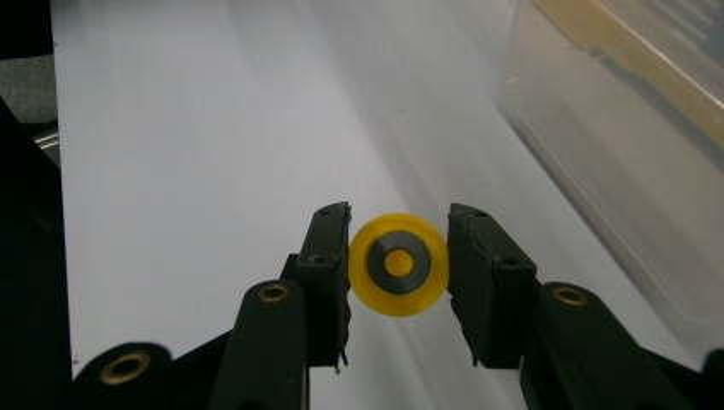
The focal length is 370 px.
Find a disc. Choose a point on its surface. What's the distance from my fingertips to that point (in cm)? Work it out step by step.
Where the fingertips would meet: at (390, 226), depth ≈ 11.2 cm
Disc: at (398, 250), depth ≈ 8.7 cm
Ahead = object depth - fingertip depth = 8.7 - 11.2 = -2.5 cm
Right of the fingertips ≈ 0.0 cm
Down from the fingertips ≈ 0.4 cm
Distance = sqrt(ahead^2 + right^2 + down^2) = sqrt((-2.5)^2 + 0.0^2 + 0.4^2) = 2.5 cm
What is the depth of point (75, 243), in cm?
17.3
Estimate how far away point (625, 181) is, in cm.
16.3
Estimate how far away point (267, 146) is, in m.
0.188
